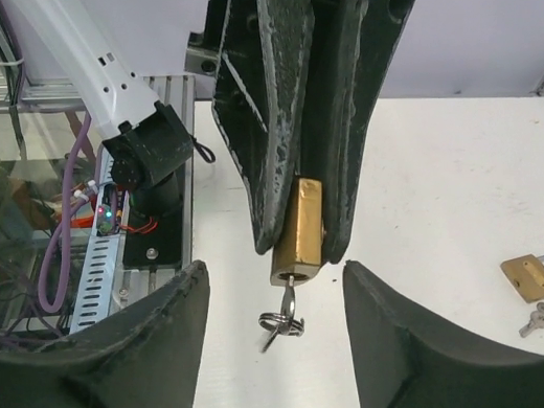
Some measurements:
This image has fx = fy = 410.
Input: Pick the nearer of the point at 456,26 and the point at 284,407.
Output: I'd say the point at 284,407.
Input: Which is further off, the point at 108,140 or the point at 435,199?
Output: My answer is the point at 435,199.
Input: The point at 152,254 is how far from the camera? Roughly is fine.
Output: Its depth is about 493 mm.
